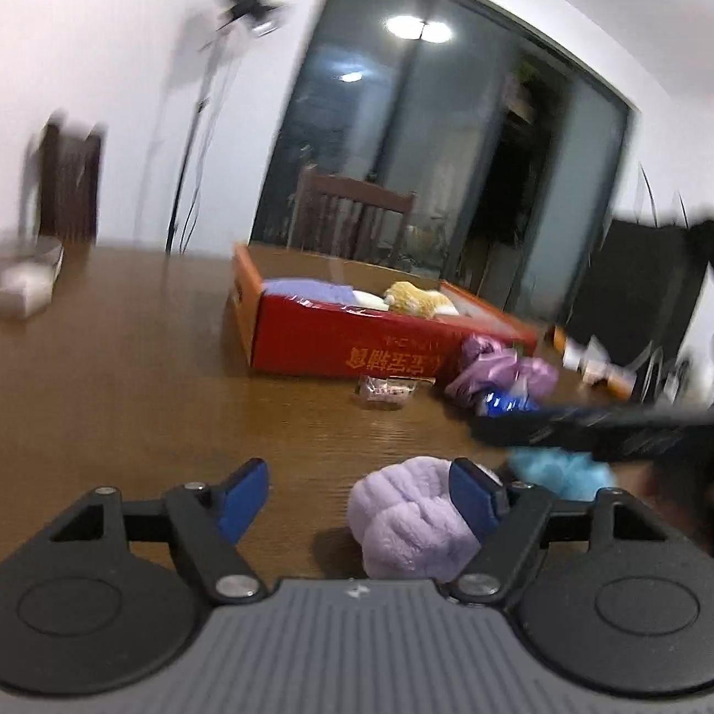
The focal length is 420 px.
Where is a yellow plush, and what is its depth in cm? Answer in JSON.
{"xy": [403, 296], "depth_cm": 55.6}
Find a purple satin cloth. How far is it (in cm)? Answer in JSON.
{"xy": [488, 363], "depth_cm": 37.7}
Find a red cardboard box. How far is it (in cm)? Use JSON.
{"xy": [289, 336], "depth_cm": 34.0}
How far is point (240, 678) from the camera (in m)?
0.039
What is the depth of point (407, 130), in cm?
199.2
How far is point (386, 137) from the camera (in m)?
1.965
